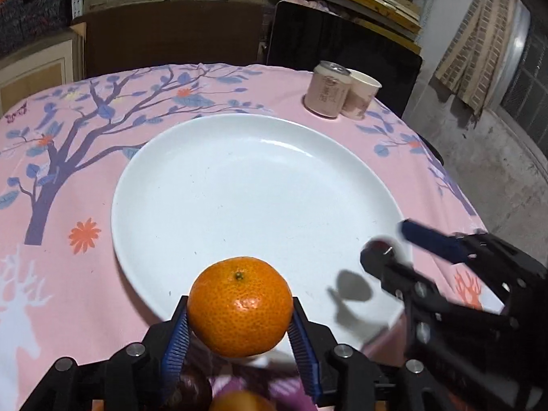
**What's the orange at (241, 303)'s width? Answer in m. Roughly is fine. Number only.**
0.04

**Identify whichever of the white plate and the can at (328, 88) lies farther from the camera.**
can

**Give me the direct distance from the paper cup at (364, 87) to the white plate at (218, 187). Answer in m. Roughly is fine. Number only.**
0.33

